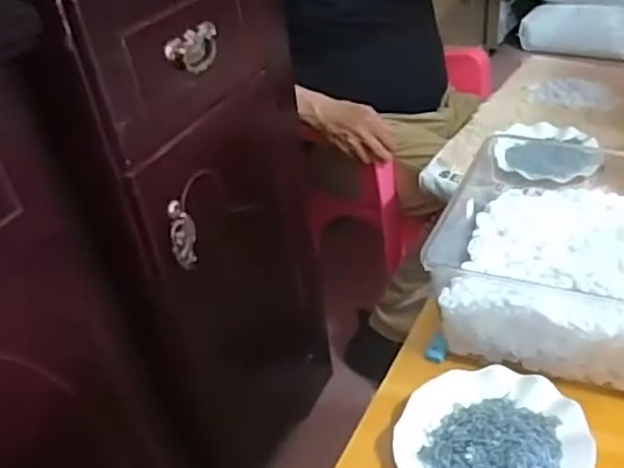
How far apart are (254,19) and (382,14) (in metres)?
0.451

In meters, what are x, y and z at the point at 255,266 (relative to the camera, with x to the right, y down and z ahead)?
(-0.076, 0.053, 1.026)

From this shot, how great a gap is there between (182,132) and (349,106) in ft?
1.340

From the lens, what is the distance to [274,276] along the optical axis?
3.517 ft

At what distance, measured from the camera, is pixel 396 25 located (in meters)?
1.306

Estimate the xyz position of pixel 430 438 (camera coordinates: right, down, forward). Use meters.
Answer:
(0.113, 0.195, 0.599)

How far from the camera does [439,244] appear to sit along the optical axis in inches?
28.33

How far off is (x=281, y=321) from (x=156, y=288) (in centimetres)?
31.2

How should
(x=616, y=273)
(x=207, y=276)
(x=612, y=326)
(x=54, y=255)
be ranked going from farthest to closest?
(x=207, y=276) > (x=54, y=255) > (x=616, y=273) > (x=612, y=326)

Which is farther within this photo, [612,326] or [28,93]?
[28,93]

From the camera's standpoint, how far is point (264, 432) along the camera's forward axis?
115.0 centimetres

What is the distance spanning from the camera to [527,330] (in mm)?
622

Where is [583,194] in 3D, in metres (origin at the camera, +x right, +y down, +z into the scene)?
(0.341, -0.051, 0.778)

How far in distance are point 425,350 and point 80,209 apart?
1.271ft

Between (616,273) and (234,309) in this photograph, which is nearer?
(616,273)

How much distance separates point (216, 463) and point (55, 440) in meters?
0.329

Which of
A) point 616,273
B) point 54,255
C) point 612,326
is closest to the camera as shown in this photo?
point 612,326

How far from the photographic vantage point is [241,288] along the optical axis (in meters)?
1.007

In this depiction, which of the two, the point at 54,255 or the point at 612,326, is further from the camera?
the point at 54,255

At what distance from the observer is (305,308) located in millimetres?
1196

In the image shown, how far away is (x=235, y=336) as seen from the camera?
1016 millimetres

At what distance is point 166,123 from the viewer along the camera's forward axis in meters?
0.782

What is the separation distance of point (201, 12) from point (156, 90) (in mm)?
119
